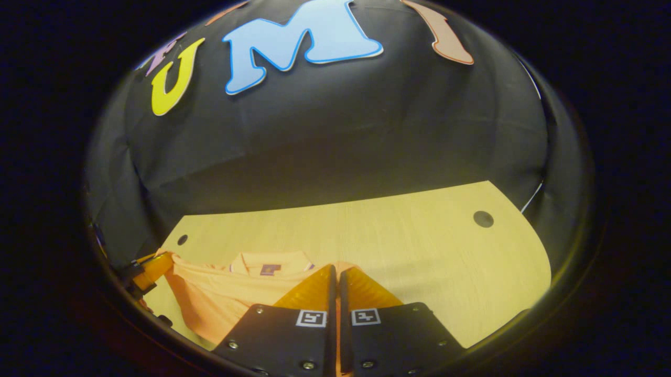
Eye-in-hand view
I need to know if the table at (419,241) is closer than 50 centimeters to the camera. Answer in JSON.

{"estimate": true}

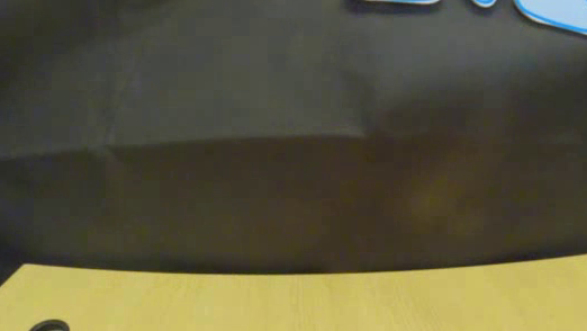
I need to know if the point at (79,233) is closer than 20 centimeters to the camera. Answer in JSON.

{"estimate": false}

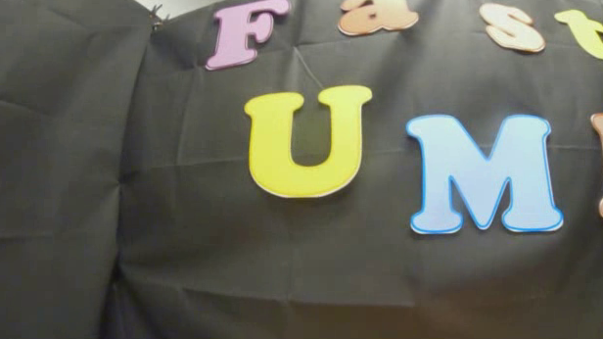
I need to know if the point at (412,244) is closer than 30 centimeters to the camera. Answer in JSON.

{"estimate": false}

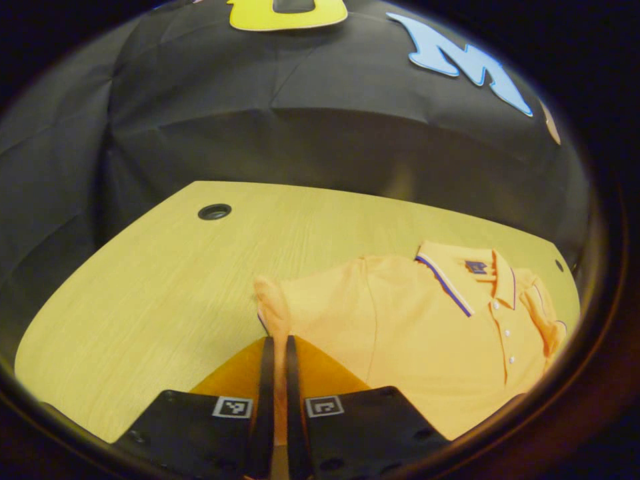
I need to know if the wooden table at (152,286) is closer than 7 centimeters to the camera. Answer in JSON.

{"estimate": false}

